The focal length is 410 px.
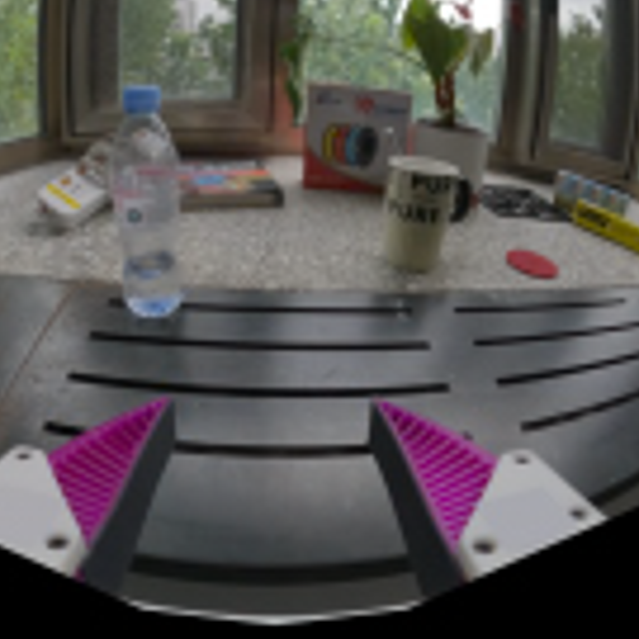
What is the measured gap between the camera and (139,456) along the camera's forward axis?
0.369ft

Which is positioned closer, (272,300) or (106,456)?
(106,456)

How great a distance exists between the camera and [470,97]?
3.398 ft

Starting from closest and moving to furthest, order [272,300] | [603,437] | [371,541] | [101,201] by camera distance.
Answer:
[371,541]
[603,437]
[272,300]
[101,201]

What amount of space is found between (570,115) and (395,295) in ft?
3.732

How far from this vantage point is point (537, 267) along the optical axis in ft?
1.827

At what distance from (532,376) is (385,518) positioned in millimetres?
224

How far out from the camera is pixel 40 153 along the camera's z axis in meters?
0.884

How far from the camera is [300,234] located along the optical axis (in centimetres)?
59.3

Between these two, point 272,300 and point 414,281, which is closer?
point 272,300

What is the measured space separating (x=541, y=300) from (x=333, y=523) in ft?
1.298

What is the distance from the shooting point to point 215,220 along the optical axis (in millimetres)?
613

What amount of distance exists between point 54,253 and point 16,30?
2.605ft

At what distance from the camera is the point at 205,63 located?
35.07 inches

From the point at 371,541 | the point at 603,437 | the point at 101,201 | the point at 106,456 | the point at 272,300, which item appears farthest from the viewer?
the point at 101,201

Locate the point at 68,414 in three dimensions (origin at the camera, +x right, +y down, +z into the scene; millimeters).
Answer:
(-185, 80, 267)

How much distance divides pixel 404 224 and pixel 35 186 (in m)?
0.766

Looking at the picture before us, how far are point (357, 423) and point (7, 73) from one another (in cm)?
115.1

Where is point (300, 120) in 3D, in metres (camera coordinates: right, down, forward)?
(-0.031, -0.383, 0.737)

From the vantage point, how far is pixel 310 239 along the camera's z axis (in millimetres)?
579

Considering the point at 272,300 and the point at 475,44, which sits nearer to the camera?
the point at 272,300

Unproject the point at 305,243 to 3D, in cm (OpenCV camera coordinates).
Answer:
(-1.9, -10.4, 56.8)

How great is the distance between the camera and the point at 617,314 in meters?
0.461
